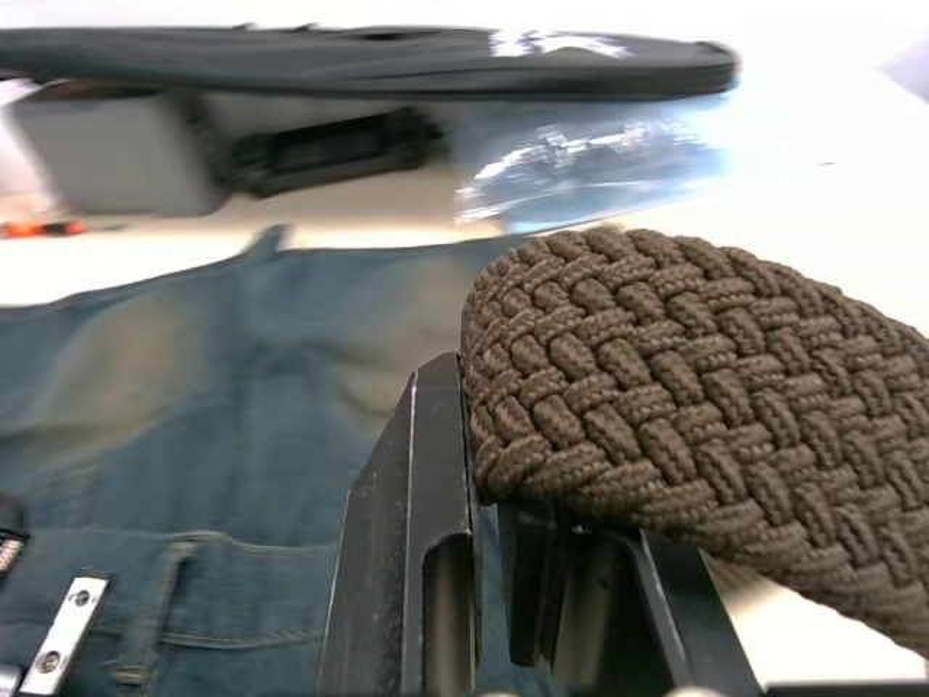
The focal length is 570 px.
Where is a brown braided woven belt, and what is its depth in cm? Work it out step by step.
Location: (696, 423)
Opposite edges: (676, 538), (777, 262)
Size in the image = √((777 − 676)² + (538 − 262)²) = 294 px
Physical size ≈ 3.3 cm
Distance from the camera = focal length × physical size / size in the image = 570 × 3.3 / 294 = 6.4 cm
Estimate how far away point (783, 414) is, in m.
0.059
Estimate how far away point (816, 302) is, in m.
0.063
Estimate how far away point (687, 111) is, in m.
0.492
